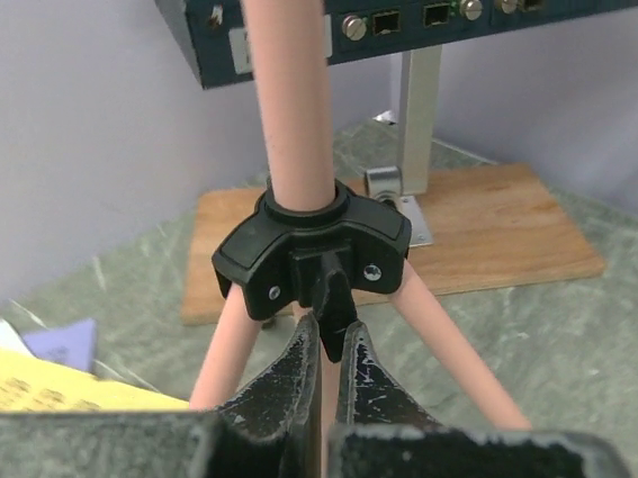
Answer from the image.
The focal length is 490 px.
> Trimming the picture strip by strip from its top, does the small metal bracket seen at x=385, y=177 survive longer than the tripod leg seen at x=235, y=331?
no
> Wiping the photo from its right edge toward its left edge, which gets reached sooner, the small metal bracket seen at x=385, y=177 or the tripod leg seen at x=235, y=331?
the small metal bracket
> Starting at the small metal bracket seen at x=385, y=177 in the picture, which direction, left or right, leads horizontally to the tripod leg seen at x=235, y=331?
left
